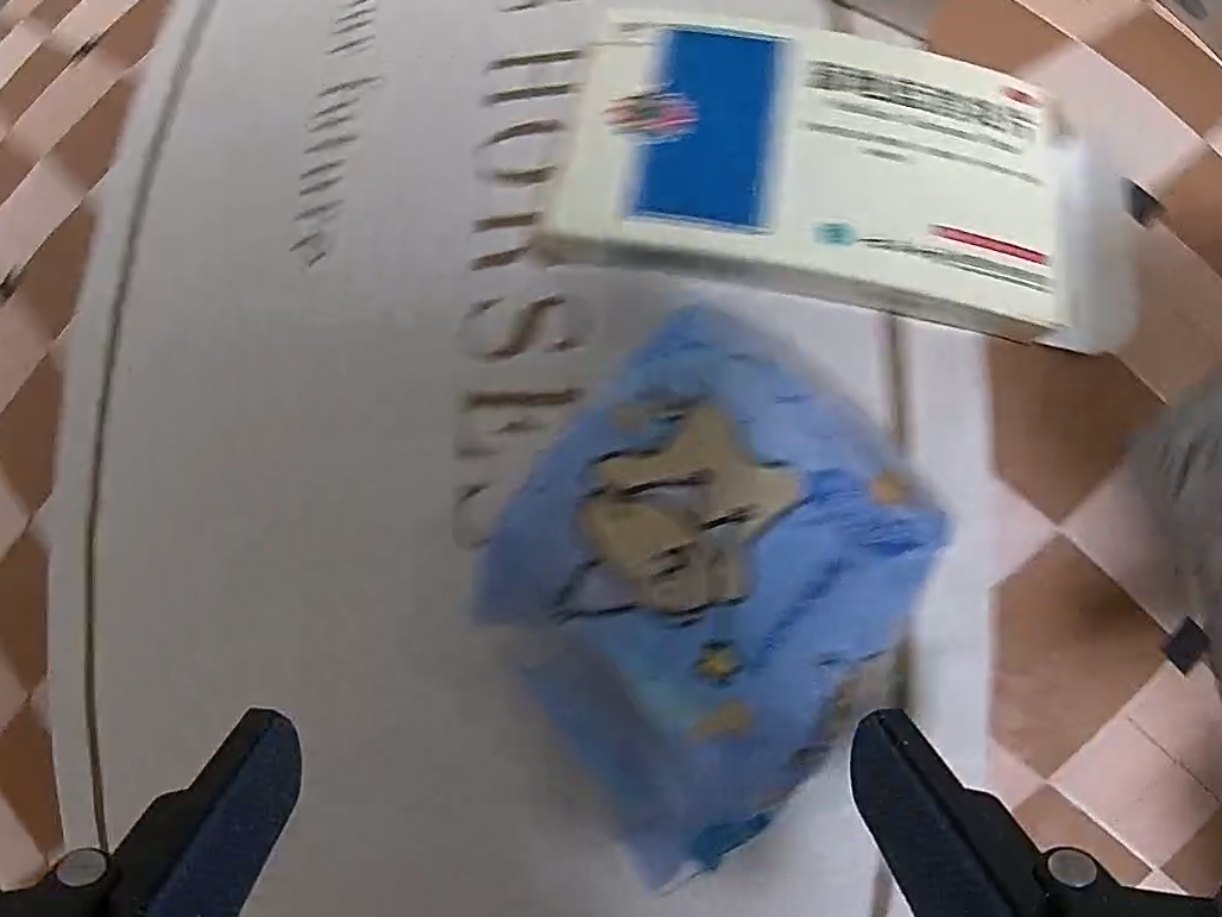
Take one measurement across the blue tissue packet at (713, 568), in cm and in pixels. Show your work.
Physical size ≈ 9.7 cm
Endpoints: (570, 740), (850, 405)
Apparent size = √((850 - 570)² + (740 - 405)²) = 437 px
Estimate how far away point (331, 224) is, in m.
0.184
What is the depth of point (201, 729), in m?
0.173
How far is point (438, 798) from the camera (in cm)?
16.1
